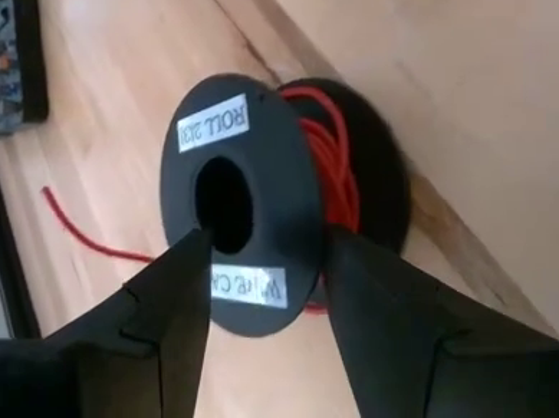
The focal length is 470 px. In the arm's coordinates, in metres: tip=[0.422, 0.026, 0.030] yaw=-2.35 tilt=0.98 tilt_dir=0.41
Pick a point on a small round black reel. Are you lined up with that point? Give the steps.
Small round black reel: at (242, 206)
Spot straight below the gripper: (275, 244)
Gap right in the image: about -0.018 m
Gap up in the image: about 0.006 m
Image right, in the arm's axes = (cos(yaw), sin(yaw)) = (cos(-2.35), sin(-2.35)) = (-0.703, -0.711)
Image up, in the arm's axes = (-sin(yaw), cos(yaw)) = (0.711, -0.703)
Move = gap right * image right + gap up * image up = -0.018 * (-0.703, -0.711) + 0.006 * (0.711, -0.703) = (0.017, 0.009) m
Target = tip + move = (0.422, 0.026) + (0.017, 0.009) = (0.439, 0.035) m
Distance to move = sqrt(0.017^2 + 0.009^2) = 0.019 m
Lined up (within 0.02 m)? 0.019 < 0.02, so yes
